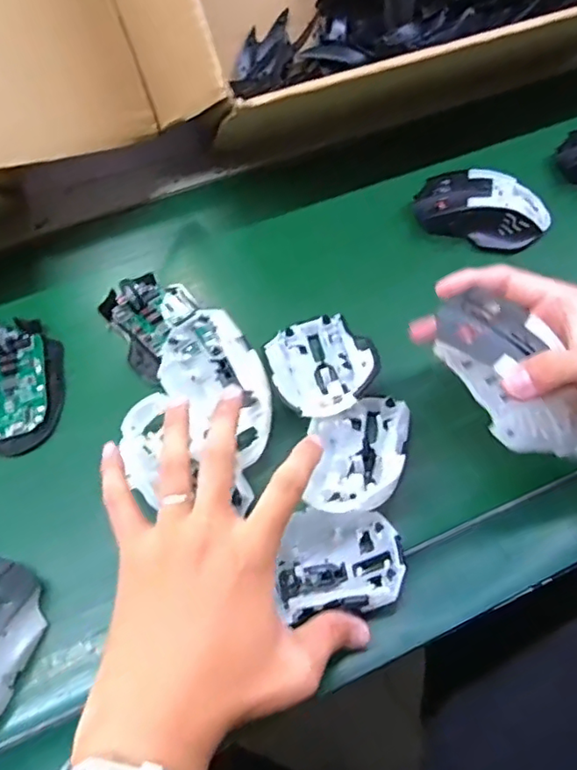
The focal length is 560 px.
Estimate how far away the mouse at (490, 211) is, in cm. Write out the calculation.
Endpoints: (420, 190), (549, 230)
Real size ≈ 12.1 cm
Apparent size = √((549 − 420)² + (230 − 190)²) = 135 px
Depth = focal length × real size ÷ apparent size = 560 × 12.1 ÷ 135 = 50.2 cm
